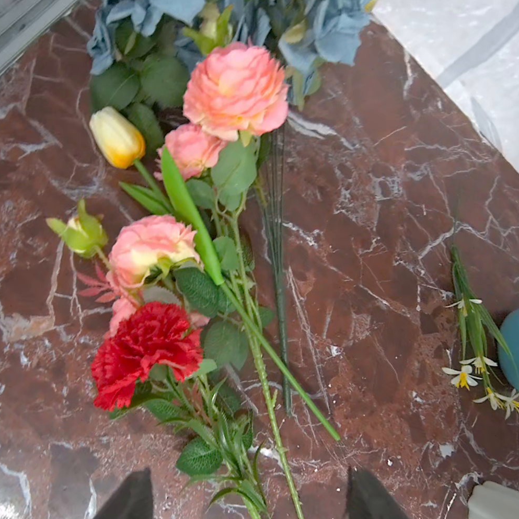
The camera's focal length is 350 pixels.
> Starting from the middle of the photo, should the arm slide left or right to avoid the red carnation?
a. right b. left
a
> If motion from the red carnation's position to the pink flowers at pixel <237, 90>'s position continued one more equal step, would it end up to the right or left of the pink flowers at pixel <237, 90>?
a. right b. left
a
